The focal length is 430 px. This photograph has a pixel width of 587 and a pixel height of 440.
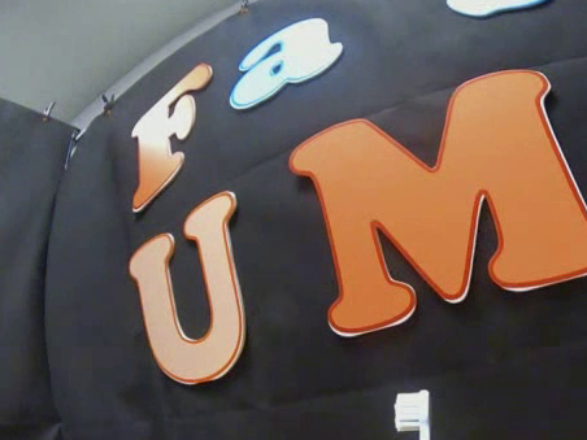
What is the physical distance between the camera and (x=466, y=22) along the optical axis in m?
0.52

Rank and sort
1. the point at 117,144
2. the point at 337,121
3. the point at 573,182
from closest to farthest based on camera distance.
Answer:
the point at 573,182, the point at 337,121, the point at 117,144

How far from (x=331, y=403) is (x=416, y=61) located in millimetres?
530

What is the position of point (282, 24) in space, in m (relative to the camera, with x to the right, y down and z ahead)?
(-0.052, -0.446, 0.747)

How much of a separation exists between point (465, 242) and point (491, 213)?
46 millimetres

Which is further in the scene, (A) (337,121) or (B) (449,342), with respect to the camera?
(A) (337,121)

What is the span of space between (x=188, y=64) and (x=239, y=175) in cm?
44.7

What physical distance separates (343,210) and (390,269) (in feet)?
0.34

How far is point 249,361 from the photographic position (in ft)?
1.80

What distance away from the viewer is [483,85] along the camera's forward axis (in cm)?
46.4

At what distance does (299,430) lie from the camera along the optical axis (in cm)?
48.1

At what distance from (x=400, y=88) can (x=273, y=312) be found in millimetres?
377

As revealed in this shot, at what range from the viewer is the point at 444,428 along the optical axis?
14.89 inches

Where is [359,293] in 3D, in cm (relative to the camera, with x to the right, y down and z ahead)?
(7.6, 9.7, 47.3)

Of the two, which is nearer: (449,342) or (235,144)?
(449,342)

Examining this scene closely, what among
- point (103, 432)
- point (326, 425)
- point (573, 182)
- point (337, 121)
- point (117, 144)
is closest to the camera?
point (573, 182)

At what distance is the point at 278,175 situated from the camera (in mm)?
593

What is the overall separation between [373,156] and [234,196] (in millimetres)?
227

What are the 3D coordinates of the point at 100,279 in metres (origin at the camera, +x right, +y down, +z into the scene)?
(-0.416, 0.111, 0.818)

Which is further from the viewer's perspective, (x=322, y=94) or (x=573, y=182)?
(x=322, y=94)

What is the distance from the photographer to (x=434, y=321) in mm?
418

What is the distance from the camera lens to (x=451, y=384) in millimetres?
389

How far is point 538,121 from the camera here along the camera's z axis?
1.353 feet
